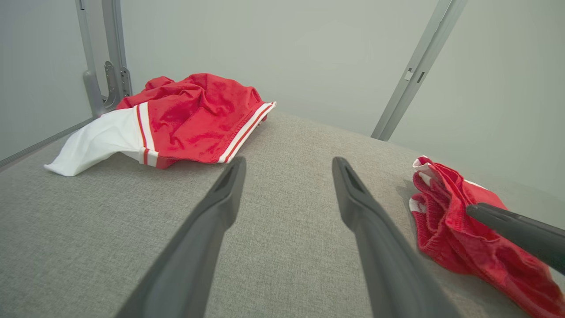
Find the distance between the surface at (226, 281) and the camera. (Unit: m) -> 0.17 meters.
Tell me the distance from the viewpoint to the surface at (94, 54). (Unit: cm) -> 67 centimeters.
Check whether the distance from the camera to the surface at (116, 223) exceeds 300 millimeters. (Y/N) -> N.
